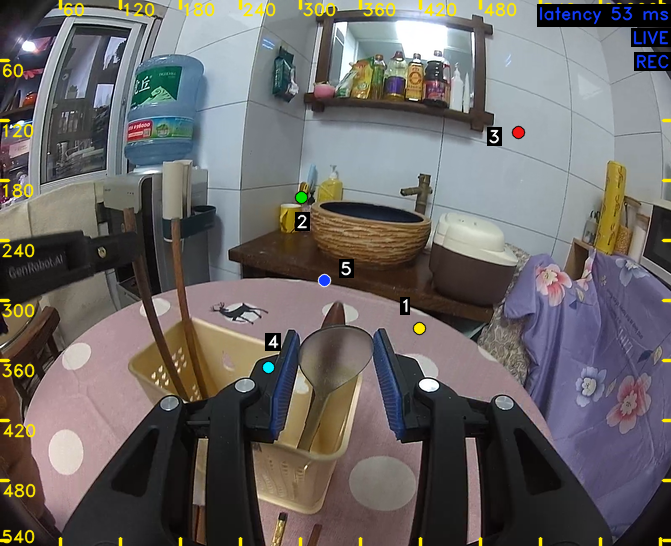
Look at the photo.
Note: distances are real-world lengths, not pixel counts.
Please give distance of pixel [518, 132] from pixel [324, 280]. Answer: 37.6 inches.
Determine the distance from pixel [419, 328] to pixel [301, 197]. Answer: 30.6 inches.
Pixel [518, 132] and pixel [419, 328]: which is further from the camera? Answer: Pixel [518, 132].
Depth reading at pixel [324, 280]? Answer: 26.9 inches.
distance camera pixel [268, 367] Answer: 3.6 inches.
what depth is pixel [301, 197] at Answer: 41.4 inches.
